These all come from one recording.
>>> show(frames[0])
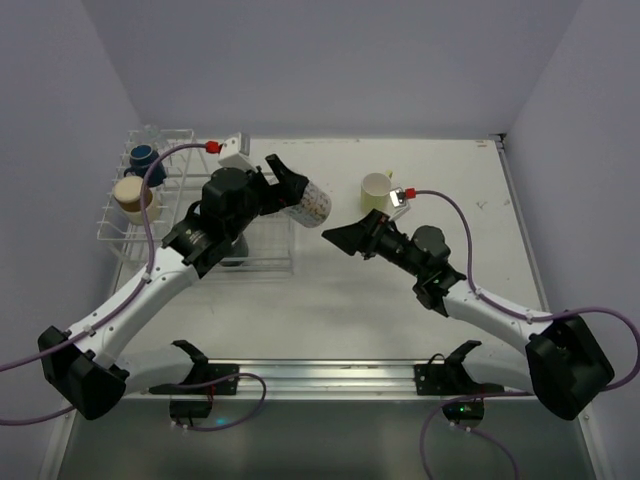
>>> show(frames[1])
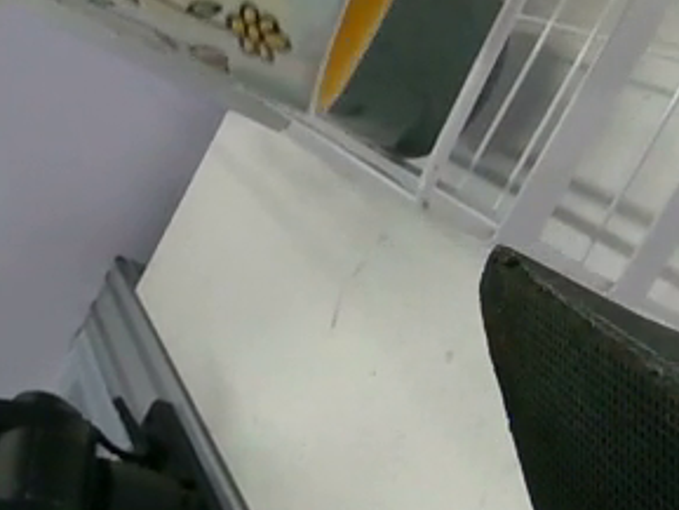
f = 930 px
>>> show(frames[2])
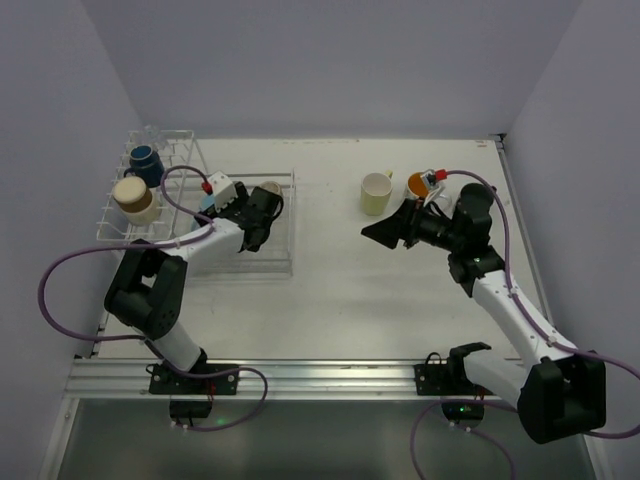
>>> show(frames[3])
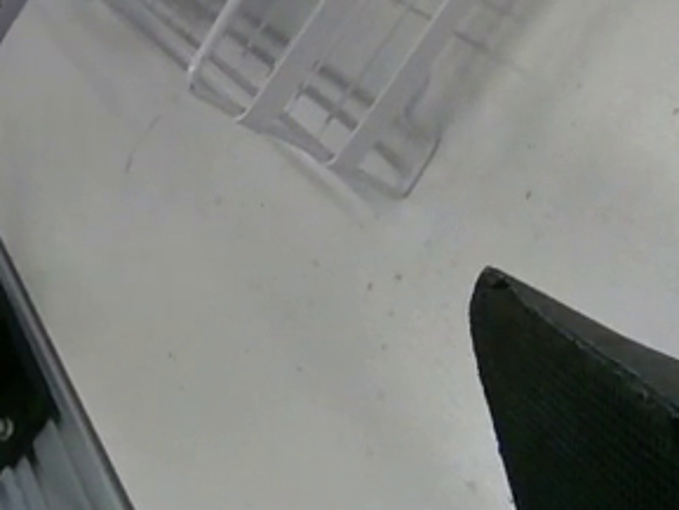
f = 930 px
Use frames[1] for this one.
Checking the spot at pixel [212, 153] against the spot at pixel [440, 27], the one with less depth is the spot at pixel [440, 27].
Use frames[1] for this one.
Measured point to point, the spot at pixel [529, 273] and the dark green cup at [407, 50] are 26 cm apart.
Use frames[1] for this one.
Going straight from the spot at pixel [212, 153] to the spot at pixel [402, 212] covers 27 cm.
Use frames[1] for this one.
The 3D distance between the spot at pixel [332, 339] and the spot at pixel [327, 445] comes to 6 cm.
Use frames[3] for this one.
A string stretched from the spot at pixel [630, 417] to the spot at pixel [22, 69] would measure 70 cm.
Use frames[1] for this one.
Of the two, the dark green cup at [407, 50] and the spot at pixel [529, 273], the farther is the dark green cup at [407, 50].
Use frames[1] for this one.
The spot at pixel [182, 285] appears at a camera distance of 70 cm.
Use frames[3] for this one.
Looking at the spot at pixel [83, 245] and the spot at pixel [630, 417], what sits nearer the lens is the spot at pixel [630, 417].
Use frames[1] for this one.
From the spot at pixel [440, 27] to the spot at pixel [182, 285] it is 37 cm.
